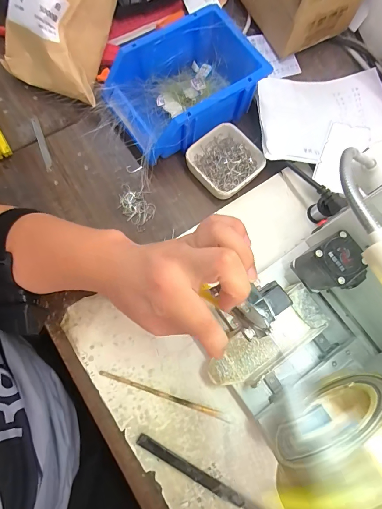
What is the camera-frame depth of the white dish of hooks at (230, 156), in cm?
40.8
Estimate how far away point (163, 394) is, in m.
0.345
